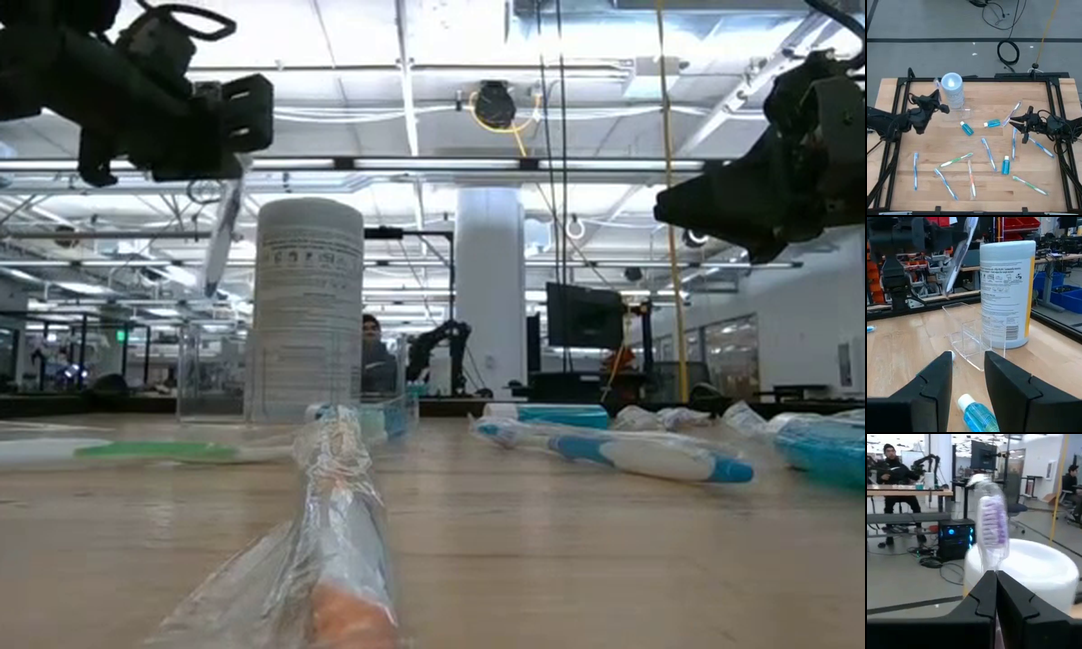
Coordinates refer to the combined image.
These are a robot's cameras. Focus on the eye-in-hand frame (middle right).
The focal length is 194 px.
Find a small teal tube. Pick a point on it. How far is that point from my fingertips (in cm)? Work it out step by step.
Where the fingertips would meet: at (968, 358), depth ≈ 10.9 cm
Small teal tube: at (975, 414), depth ≈ 24.2 cm
Forward = object depth − fingertip depth = 24.2 − 10.9 = 13.3 cm
Right of the fingertips ≈ 2.2 cm
Down from the fingertips ≈ 9.3 cm
Total distance = √(forward² + right² + down²) = √(13.3² + 2.2² + 9.3²) = 16.4 cm
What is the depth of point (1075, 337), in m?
0.417
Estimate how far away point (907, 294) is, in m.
0.681
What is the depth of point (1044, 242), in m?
3.021
